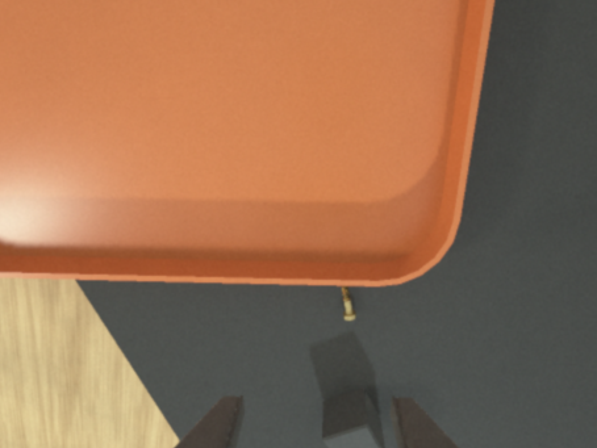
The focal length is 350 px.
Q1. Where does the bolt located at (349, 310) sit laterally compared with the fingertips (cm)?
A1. Just about 1.8 cm to the right.

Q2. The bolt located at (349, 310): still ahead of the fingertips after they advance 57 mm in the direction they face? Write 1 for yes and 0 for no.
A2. 1

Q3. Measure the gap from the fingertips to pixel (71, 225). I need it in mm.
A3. Something like 165 mm.

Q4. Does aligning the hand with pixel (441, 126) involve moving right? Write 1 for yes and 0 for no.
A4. 1

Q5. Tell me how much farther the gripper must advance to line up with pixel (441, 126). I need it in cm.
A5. It's 8.0 cm.

